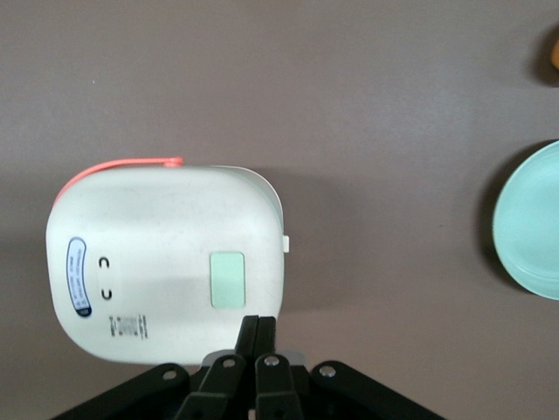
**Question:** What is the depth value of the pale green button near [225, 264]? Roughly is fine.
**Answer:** Maybe 25cm.

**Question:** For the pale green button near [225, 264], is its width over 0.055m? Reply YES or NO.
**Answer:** NO.

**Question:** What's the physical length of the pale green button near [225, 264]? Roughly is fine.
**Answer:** Probably 4cm.

